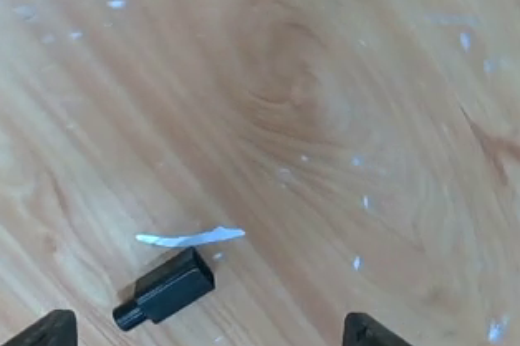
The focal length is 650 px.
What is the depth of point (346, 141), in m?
0.195
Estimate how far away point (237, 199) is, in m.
0.202
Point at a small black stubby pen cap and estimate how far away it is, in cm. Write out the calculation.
Pixel: (182, 278)
Edges: (115, 322), (206, 264)
Apparent size = √((206 − 115)² + (322 − 264)²) = 108 px
True size ≈ 3.5 cm
Depth = focal length × true size ÷ apparent size = 650 × 3.5 ÷ 108 = 21.1 cm
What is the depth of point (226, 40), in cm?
18.3
